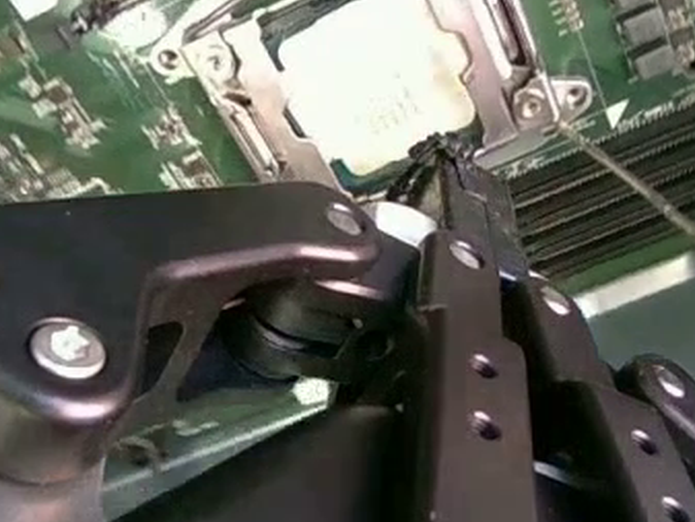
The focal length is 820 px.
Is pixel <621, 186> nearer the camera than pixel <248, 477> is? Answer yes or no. No.
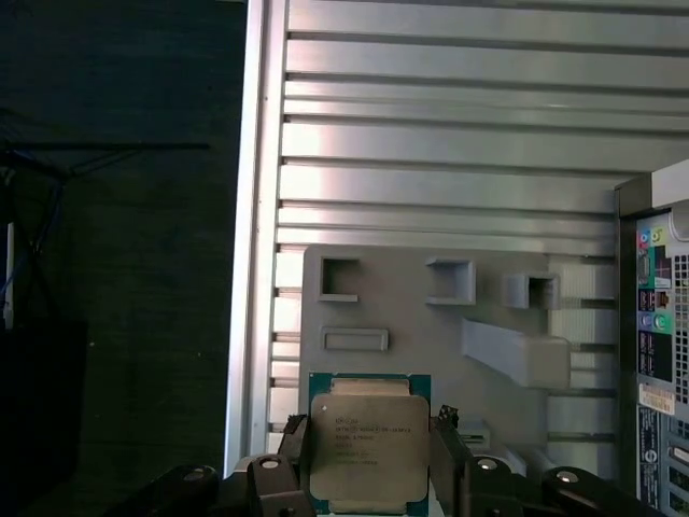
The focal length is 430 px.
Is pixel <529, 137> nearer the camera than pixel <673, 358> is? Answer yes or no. No.
